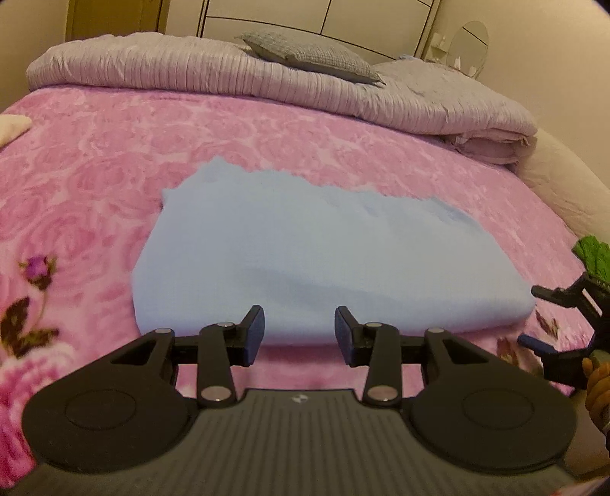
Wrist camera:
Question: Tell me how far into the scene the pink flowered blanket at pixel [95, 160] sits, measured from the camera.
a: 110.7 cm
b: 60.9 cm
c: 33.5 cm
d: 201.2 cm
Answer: c: 33.5 cm

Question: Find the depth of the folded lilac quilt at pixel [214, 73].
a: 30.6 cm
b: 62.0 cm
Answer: b: 62.0 cm

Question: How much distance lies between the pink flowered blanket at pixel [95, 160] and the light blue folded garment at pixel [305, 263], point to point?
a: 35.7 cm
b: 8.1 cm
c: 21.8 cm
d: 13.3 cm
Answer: a: 35.7 cm

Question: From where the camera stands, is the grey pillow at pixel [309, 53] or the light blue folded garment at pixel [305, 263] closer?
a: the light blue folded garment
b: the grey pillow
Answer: a: the light blue folded garment

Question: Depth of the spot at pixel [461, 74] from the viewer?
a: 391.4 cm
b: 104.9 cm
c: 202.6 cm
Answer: b: 104.9 cm

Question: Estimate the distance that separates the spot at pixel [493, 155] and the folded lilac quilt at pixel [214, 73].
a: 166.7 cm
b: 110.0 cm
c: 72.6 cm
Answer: b: 110.0 cm

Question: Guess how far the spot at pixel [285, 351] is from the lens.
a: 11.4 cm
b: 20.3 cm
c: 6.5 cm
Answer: b: 20.3 cm

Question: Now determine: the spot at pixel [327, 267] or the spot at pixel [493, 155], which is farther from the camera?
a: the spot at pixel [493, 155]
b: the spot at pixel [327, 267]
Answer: a: the spot at pixel [493, 155]

